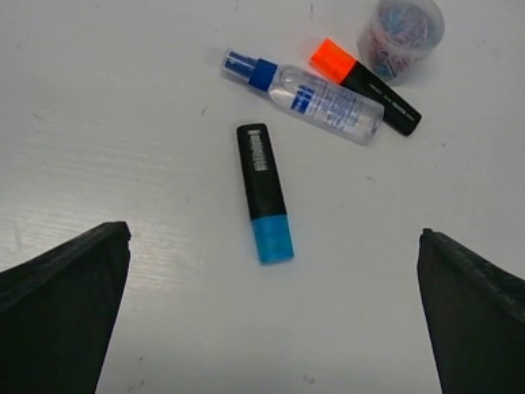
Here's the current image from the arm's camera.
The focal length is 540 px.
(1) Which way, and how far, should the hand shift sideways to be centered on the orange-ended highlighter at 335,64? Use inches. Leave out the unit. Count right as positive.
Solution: 1.5
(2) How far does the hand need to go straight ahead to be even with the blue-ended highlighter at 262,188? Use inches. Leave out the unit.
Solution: 6.3
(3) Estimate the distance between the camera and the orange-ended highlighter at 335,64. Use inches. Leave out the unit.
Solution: 17.0
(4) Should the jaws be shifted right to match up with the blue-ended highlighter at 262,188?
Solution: no
